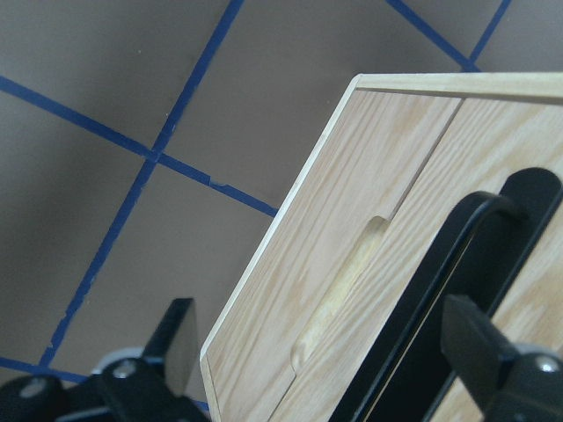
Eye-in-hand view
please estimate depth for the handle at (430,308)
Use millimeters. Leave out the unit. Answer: 177
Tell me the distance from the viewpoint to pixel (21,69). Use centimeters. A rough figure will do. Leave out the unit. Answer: 32
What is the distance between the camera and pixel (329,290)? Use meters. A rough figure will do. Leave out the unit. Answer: 0.29
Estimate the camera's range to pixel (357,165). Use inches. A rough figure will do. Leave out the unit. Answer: 13
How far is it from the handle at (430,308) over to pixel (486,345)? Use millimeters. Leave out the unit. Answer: 66
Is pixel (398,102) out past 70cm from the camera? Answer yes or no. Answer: No.
